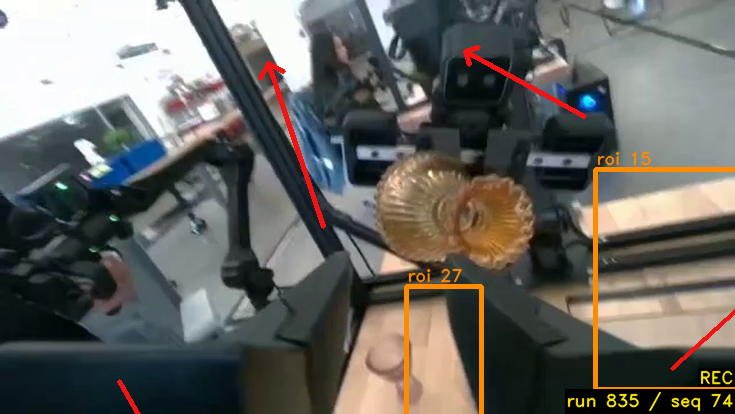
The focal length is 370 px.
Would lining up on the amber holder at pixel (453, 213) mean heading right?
Yes.
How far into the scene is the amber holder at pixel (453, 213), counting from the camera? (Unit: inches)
Approximately 7.5 in.
